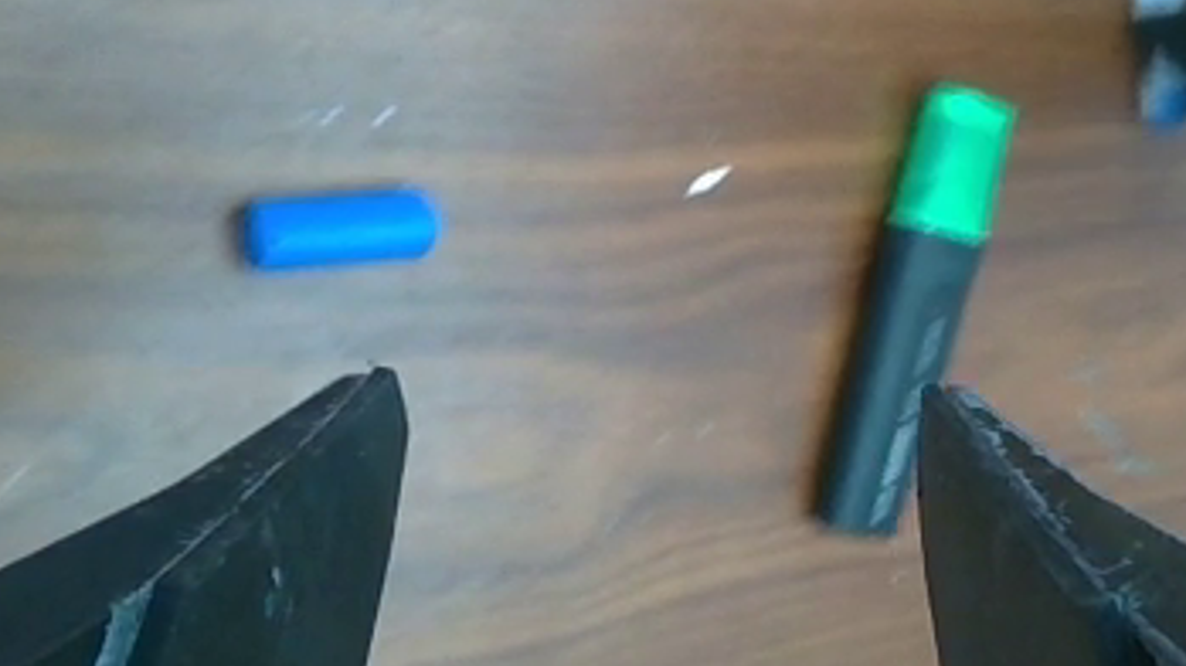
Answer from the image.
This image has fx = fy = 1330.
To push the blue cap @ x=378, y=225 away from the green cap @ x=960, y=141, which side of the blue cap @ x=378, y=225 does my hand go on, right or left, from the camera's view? right
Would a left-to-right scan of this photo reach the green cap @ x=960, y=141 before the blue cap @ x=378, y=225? no
